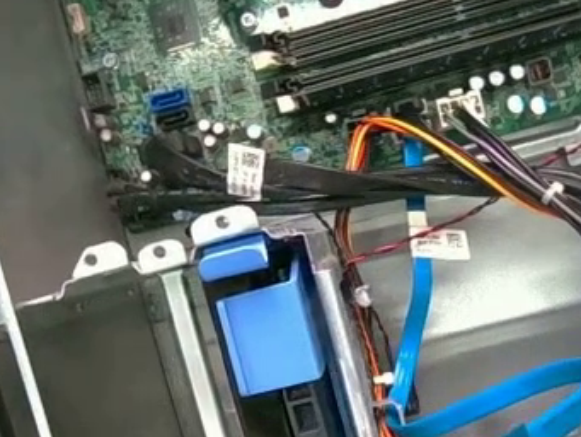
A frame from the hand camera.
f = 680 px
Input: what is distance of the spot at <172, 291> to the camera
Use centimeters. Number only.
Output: 17.9
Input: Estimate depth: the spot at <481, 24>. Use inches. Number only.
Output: 11.8
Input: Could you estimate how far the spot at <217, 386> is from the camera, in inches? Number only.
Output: 7.2
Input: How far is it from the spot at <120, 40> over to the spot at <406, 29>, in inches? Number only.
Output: 5.1
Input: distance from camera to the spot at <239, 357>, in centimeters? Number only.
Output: 17.2
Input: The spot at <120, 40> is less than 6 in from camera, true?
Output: no
